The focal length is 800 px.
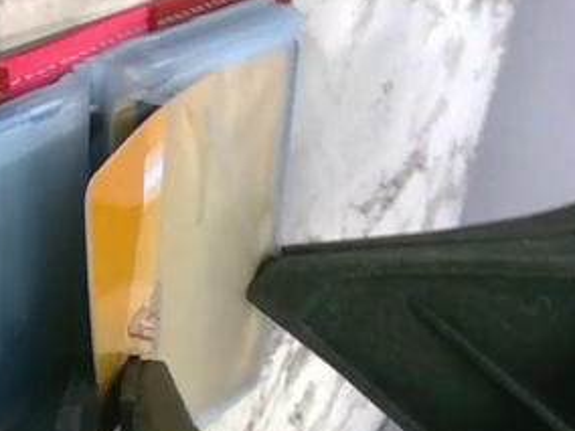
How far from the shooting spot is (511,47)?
56.2 cm

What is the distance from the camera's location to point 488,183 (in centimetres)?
59.8

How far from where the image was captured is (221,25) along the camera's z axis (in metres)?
0.16

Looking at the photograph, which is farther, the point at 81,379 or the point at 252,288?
the point at 252,288

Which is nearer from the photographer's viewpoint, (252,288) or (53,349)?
(53,349)

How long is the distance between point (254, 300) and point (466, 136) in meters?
0.36

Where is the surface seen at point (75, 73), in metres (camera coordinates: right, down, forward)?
(-0.035, -0.023, 0.129)

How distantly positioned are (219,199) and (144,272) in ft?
0.10

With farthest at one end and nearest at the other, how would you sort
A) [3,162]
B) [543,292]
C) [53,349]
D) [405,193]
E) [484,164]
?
[484,164] → [405,193] → [543,292] → [53,349] → [3,162]

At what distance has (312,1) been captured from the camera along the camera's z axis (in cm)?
22.7

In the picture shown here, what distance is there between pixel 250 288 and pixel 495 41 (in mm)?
365

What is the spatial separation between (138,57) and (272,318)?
0.08 metres

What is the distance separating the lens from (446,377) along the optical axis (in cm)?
19.2

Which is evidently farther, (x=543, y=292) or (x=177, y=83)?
(x=543, y=292)

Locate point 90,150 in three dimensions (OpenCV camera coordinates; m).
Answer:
(-0.033, -0.011, 0.132)

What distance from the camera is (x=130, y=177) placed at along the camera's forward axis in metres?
0.13

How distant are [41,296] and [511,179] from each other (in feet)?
1.66

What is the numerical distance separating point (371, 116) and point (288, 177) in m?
0.07

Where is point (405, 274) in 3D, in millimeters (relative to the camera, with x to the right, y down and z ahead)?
(26, 14, 186)

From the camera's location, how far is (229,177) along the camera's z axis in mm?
166

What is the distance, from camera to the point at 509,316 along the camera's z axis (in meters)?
0.19

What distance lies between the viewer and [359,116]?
299 mm

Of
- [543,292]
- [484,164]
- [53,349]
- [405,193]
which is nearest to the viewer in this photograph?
[53,349]
